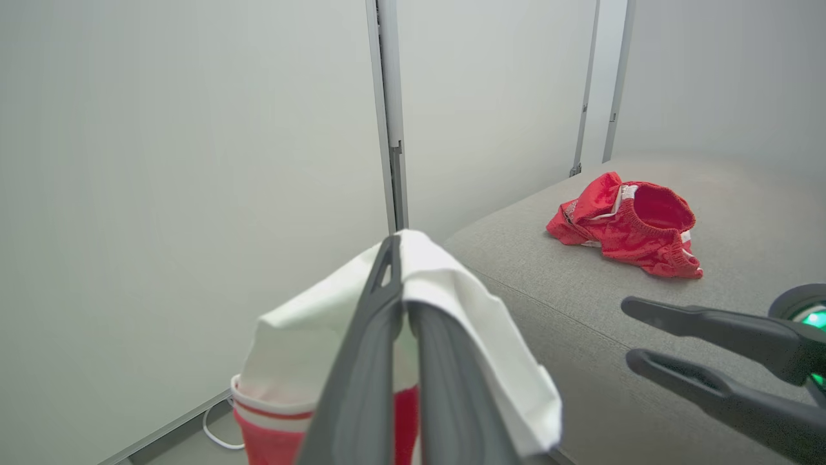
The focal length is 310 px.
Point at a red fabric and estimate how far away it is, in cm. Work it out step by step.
Location: (637, 230)
Endpoints: (621, 261), (648, 183)
Apparent span = sqrt((648 - 621)^2 + (261 - 183)^2) = 83 px
Real span ≈ 12.4 cm
Depth = focal length * real span / apparent span = 310 * 12.4 / 83 = 46.3 cm
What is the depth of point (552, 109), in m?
1.174
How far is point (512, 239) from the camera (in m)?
0.574
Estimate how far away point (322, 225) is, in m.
0.703
